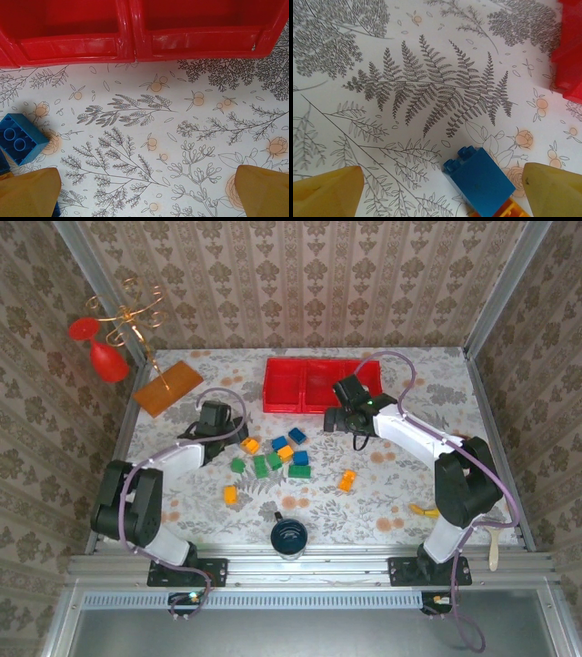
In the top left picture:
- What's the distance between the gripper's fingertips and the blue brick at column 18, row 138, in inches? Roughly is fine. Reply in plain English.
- Right now, the blue brick at column 18, row 138 is 6 inches from the gripper tips.
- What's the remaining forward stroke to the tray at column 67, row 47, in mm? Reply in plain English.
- Looking down the gripper's axis, the fingertips are behind the tray at column 67, row 47 by 102 millimetres.
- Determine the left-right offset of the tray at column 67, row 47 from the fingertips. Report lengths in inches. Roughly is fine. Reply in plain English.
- For the fingers to line up with the tray at column 67, row 47, the hand should shift 3 inches left.
